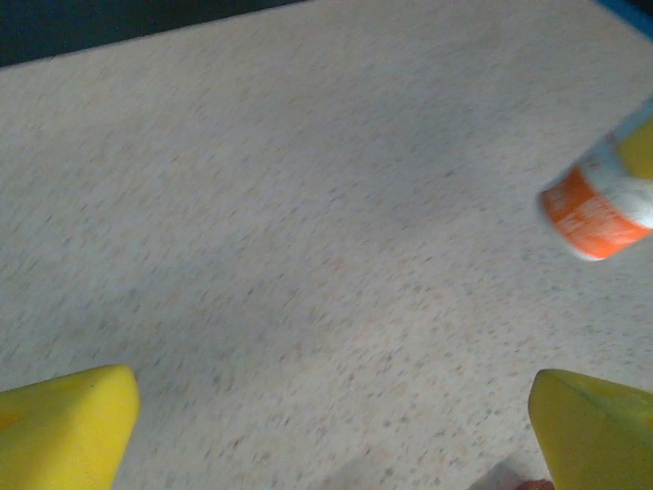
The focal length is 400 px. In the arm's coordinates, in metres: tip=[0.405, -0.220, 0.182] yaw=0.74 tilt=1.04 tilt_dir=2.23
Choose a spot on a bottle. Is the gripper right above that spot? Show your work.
Bottle: pixel (600, 203)
Spot straight below the gripper: (295, 452)
Offset right in the image: about 0.118 m
Offset up in the image: about 0.085 m
Image right, in the arm's axes = (cos(yaw), sin(yaw)) = (cos(0.74), sin(0.74)) = (0.738, 0.674)
Image up, in the arm's axes = (-sin(yaw), cos(yaw)) = (-0.674, 0.738)
Move = offset right * image right + offset up * image up = 0.118 * (0.738, 0.674) + 0.085 * (-0.674, 0.738) = (0.030, 0.142) m
Target = tip + move = (0.405, -0.220) + (0.030, 0.142) = (0.435, -0.078) m
Length of the move = sqrt(0.030^2 + 0.142^2) = 0.145 m
Lined up (within 0.02 m)? 0.145 >= 0.02, so no
